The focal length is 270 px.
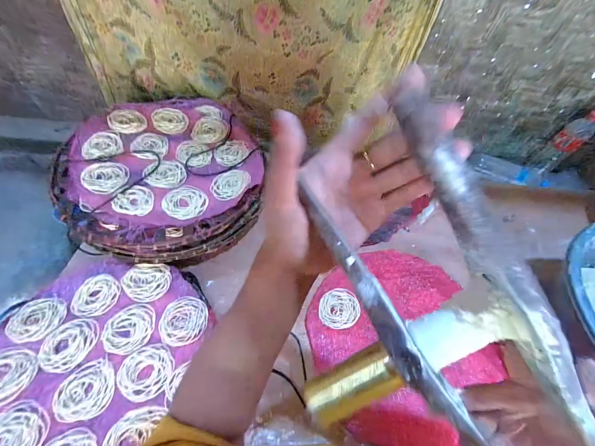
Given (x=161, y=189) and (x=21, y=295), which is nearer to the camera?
(x=161, y=189)

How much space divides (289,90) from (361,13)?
23.0cm

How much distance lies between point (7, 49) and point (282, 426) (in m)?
1.219

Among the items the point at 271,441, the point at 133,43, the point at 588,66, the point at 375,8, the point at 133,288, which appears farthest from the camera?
the point at 588,66

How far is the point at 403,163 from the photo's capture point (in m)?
0.195

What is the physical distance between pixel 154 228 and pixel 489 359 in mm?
496

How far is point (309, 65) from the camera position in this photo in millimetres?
645

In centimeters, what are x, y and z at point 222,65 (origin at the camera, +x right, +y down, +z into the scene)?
(-18.3, -38.6, 66.0)

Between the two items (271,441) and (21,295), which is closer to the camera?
(271,441)

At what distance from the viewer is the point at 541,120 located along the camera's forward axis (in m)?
0.832

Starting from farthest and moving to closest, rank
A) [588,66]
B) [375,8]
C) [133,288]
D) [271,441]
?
[588,66], [375,8], [133,288], [271,441]

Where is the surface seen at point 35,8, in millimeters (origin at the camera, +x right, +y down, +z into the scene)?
(-683, -560, 702)

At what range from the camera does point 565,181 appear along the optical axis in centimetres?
88.3

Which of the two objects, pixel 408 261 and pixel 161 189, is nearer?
pixel 161 189

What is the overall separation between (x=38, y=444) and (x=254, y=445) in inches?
11.54

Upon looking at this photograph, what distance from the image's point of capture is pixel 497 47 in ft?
2.280

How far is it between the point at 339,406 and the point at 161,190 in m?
0.469

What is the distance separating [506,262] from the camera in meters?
0.630

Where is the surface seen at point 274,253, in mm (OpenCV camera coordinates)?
(-17, 23, 199)

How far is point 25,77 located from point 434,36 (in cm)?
121.0

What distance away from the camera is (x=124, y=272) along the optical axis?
0.507 metres

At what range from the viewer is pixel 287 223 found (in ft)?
0.585

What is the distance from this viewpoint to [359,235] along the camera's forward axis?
8.40 inches
